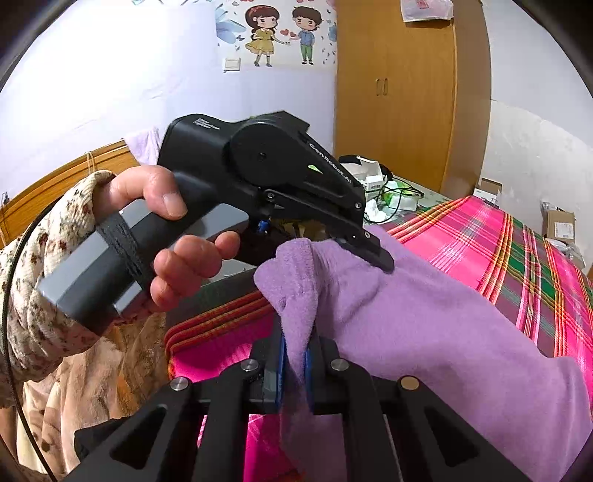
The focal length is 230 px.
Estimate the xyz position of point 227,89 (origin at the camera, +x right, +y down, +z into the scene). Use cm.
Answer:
(-35.4, -89.8, 90.9)

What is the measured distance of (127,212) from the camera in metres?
0.094

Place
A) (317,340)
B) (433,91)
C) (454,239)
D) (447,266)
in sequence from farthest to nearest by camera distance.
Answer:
1. (433,91)
2. (454,239)
3. (447,266)
4. (317,340)

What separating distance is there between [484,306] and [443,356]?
0.261 feet

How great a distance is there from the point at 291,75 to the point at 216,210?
1.364 m

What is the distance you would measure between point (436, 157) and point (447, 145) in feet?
0.274

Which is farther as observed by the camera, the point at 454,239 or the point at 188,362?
the point at 454,239

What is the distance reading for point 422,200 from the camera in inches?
29.05

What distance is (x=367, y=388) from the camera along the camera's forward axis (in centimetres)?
6.3

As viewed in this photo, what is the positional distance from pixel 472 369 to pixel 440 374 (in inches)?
1.24

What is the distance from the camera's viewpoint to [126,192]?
100 mm

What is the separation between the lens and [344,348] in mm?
134

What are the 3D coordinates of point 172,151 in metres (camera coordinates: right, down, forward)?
(-0.071, -0.064, 0.109)

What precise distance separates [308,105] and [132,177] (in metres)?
1.393

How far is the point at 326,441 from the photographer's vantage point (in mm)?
88

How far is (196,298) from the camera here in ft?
0.654

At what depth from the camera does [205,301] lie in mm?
197

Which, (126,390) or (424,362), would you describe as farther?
(126,390)

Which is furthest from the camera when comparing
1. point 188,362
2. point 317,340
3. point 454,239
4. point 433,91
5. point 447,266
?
point 433,91

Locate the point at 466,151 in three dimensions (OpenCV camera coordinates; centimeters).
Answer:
(84.4, -53.1, 77.7)

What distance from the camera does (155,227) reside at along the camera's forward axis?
0.098 m

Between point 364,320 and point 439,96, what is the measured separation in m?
1.030
